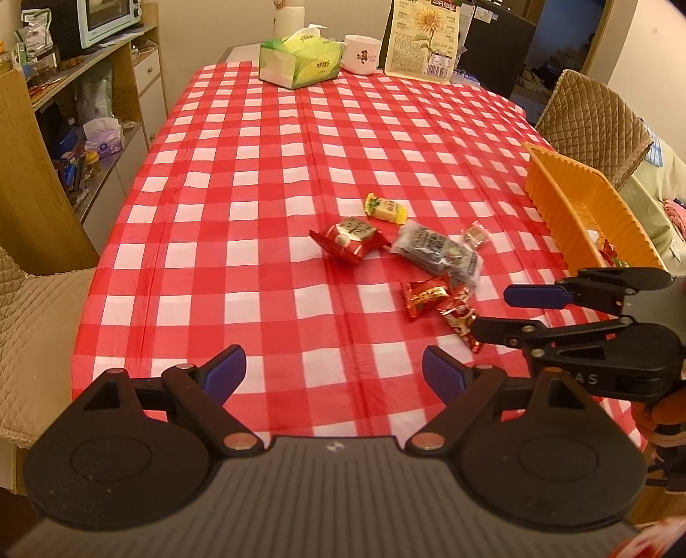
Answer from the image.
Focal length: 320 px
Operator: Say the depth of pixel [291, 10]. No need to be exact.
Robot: 51cm
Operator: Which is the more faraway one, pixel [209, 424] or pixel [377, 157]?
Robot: pixel [377, 157]
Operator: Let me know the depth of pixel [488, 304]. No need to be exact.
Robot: 28cm
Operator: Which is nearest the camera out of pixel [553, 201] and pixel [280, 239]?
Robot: pixel [280, 239]
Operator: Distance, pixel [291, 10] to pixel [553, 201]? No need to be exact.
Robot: 62cm
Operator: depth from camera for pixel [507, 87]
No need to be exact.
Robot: 103cm
